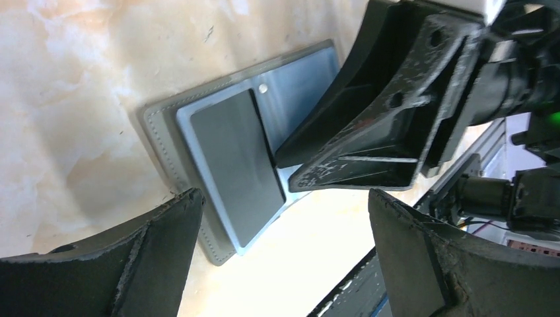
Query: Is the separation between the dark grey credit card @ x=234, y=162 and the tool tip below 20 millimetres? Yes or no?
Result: no
